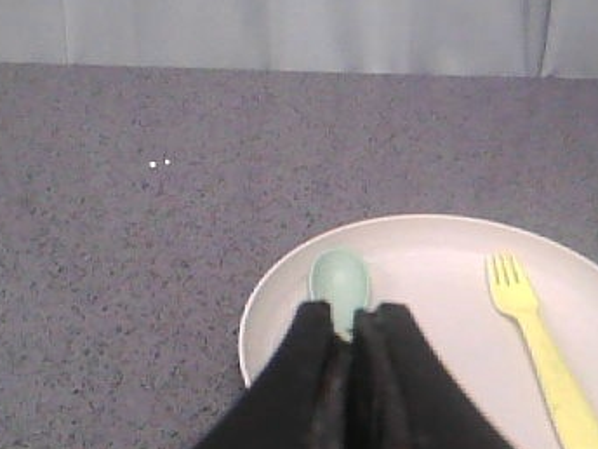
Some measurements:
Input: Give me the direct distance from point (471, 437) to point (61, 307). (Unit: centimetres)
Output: 45.9 centimetres
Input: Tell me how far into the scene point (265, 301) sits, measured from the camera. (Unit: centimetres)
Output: 47.6 centimetres
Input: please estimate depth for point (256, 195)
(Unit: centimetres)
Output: 61.7 centimetres
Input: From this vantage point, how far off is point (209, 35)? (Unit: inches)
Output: 30.8 inches
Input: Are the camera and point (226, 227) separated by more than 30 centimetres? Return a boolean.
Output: True
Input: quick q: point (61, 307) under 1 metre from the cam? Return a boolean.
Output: True
